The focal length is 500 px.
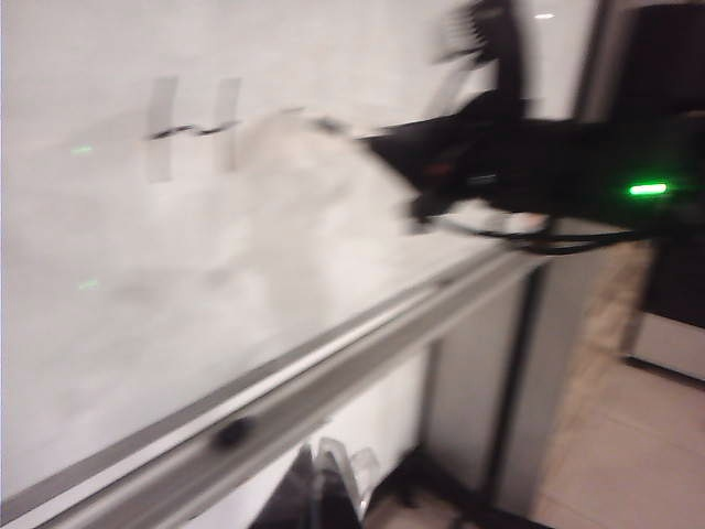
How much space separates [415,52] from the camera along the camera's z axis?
1.773 feet

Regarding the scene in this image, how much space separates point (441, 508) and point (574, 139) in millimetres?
1526

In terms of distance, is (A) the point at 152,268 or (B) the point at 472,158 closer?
(B) the point at 472,158

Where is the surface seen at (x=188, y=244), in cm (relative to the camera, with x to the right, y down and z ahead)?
(-13.5, -1.7, 39.2)

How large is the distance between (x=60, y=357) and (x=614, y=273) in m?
1.360

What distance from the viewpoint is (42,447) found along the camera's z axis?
350mm

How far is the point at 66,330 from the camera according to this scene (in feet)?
1.104

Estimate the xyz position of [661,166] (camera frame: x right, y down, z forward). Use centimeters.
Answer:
(15.2, -5.0, 25.5)

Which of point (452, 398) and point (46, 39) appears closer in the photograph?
point (46, 39)

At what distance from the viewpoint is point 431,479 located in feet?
5.153

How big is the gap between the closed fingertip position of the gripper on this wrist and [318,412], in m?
0.426

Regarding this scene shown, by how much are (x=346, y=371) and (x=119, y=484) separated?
25.3 centimetres

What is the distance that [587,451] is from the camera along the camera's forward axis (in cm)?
189.3

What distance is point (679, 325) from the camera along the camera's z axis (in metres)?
2.298

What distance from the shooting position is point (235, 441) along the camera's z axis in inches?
18.17

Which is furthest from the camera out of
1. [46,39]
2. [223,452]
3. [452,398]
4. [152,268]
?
[452,398]

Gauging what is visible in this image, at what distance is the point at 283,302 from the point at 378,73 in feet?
0.819

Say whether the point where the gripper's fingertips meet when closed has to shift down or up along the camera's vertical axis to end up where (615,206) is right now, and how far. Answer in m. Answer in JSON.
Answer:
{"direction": "up", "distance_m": 0.070}

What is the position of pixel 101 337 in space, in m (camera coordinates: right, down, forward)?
(-0.186, 0.052, 0.360)

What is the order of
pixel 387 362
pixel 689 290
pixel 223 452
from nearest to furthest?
pixel 223 452 < pixel 387 362 < pixel 689 290

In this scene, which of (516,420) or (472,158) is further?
(516,420)

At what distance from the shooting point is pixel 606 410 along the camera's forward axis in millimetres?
2136

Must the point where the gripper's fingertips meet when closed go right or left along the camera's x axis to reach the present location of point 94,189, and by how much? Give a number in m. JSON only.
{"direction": "left", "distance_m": 0.162}

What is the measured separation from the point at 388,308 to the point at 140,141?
1.378 feet

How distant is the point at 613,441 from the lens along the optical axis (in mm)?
1957

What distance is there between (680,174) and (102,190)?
335mm

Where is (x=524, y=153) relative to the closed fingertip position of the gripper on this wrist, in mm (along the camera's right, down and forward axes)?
(104, -103, 197)
